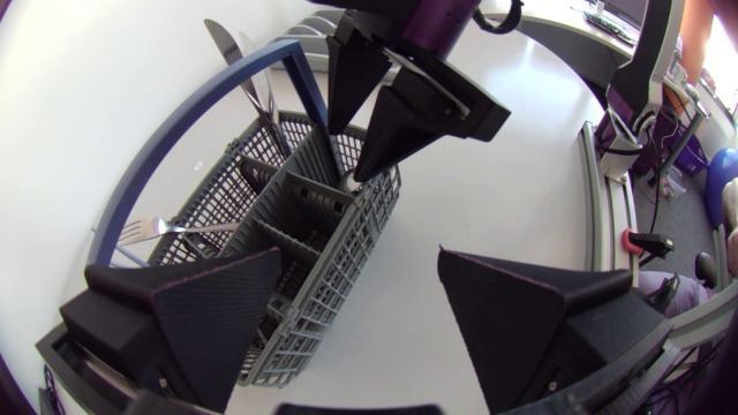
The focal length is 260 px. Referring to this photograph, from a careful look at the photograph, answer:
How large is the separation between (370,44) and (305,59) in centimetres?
5.1

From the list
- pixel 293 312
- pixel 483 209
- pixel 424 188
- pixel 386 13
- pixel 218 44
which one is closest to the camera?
pixel 386 13

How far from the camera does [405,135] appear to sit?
14.7 cm

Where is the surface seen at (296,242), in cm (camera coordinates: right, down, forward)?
(-4.4, 3.9, 18.2)

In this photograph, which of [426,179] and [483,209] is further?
[426,179]

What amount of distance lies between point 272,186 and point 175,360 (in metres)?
0.176

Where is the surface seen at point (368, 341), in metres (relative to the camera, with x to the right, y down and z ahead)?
(0.010, 0.154, 0.230)

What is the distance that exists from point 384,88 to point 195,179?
1.309 feet

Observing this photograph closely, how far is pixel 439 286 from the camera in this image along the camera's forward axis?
0.251 metres

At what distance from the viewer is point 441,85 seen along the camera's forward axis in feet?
0.367

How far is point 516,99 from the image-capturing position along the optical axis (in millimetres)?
398

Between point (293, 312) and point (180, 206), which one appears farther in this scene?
point (180, 206)

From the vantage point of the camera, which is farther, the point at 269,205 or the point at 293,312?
the point at 269,205

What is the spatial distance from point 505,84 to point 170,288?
0.552 meters

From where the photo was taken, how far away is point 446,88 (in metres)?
0.111

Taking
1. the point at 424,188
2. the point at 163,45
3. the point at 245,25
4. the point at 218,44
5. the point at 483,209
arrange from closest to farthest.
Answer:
the point at 218,44, the point at 483,209, the point at 424,188, the point at 163,45, the point at 245,25

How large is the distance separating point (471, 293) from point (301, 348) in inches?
6.13

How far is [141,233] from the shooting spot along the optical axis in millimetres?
170

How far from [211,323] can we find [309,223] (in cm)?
21.5

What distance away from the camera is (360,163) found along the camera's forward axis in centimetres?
16.7

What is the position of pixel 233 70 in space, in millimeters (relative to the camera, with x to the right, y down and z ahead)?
(-74, -70, 132)

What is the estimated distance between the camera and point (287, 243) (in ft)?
0.635

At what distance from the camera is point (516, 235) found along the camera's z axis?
267mm
